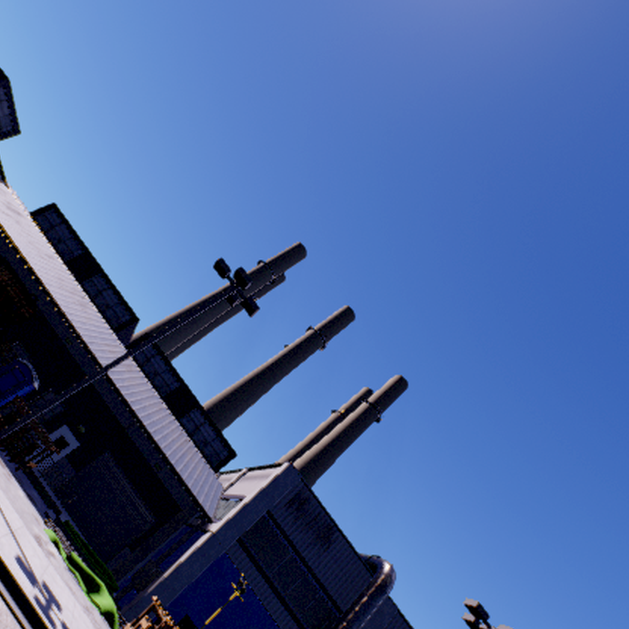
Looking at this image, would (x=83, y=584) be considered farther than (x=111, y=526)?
No

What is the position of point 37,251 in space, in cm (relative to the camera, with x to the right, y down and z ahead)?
(-1604, -361, 2671)

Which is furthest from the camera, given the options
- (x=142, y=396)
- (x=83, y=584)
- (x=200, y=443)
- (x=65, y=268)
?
(x=200, y=443)

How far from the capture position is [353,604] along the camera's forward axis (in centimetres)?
2319

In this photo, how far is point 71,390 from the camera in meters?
14.6

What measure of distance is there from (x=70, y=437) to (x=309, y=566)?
1547 centimetres

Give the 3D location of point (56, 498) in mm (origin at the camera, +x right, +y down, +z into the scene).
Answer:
(-14556, 10298, 26230)

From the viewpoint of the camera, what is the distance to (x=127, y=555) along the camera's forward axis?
26.8 meters

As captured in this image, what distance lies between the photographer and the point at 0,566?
907cm

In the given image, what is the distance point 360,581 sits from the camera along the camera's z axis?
80.3ft

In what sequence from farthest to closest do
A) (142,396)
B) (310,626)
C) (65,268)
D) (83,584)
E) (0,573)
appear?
(65,268), (142,396), (310,626), (83,584), (0,573)

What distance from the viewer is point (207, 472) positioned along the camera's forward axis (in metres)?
29.0

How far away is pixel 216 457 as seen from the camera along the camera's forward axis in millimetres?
33623

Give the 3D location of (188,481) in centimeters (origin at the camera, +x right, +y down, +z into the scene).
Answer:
(-653, 849, 2425)

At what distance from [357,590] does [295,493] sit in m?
5.55

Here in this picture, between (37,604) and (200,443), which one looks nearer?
(37,604)

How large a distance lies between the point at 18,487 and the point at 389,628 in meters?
18.6

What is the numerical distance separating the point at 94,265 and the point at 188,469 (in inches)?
684

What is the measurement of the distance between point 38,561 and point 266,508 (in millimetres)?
12661

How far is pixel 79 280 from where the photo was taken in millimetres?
33468

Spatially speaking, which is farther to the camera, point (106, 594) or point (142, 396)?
point (142, 396)

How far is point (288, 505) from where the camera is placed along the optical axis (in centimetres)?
2419

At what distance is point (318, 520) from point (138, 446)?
1197cm
